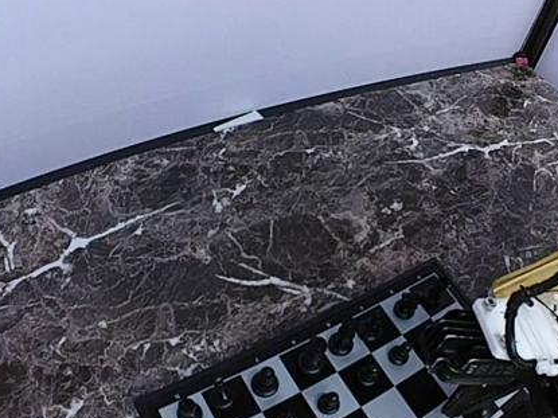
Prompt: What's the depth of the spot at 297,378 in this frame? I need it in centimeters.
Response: Approximately 31.6 centimeters.

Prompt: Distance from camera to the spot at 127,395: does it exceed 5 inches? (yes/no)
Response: Yes.

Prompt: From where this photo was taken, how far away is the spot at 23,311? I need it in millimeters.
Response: Approximately 340 millimeters.

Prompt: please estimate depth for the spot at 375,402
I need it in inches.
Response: Approximately 12.1 inches.

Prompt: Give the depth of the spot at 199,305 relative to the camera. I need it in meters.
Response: Approximately 0.365 meters.

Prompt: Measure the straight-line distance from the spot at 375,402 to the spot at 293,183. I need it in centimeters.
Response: Approximately 23.1 centimeters.

